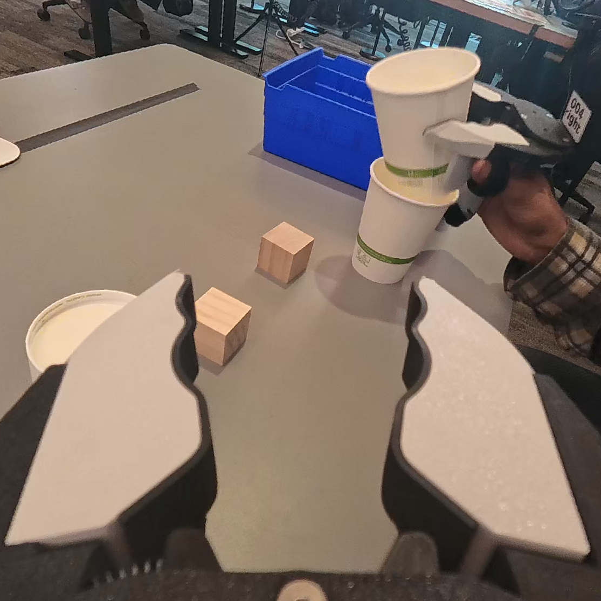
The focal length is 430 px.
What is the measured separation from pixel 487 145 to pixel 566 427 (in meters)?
0.324

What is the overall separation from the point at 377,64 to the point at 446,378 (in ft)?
1.147

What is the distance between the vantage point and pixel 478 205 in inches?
17.90

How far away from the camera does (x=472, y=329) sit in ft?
0.331

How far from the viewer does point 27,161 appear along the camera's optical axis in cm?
50.4

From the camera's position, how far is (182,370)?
0.092 metres

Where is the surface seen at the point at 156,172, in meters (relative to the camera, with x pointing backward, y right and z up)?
(-0.542, -0.177, 0.157)

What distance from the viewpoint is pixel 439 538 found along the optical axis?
0.067m

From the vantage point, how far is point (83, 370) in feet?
0.287

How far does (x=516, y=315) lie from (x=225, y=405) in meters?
1.646

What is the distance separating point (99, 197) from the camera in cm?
48.4

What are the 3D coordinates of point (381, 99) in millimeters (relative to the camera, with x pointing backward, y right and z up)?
(-349, 65, 159)

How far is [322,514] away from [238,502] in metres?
0.056

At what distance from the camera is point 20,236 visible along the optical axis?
0.415 metres

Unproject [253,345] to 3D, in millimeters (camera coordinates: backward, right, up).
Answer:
(-378, -40, -39)

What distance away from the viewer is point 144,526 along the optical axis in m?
0.063
